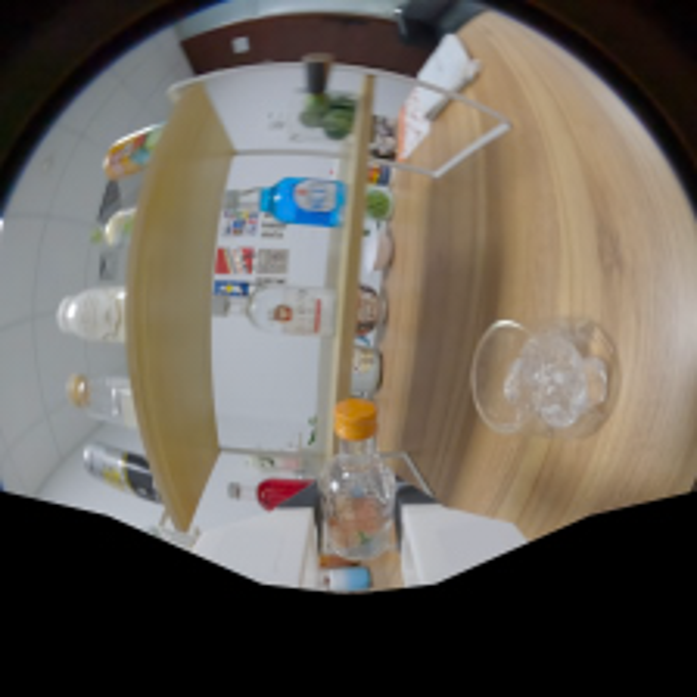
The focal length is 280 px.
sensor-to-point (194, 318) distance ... 289 millimeters
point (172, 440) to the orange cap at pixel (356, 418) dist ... 239 millimeters
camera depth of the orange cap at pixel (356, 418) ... 92 millimeters
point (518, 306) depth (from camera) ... 210 millimeters
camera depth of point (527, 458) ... 179 millimeters
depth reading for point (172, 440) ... 227 millimeters
